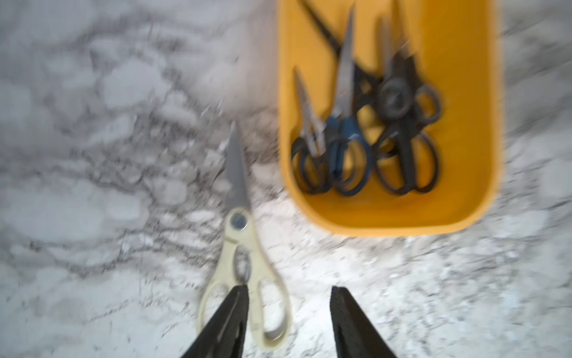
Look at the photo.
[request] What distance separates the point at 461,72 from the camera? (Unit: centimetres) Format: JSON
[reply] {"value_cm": 16.5}
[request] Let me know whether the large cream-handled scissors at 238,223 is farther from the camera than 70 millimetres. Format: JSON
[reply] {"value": true}
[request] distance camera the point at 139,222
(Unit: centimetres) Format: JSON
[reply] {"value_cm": 18.5}
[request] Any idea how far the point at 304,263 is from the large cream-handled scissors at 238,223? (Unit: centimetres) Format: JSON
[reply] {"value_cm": 7.6}
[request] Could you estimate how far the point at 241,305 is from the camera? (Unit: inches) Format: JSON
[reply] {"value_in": 3.7}
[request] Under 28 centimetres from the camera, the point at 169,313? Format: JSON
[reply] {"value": true}
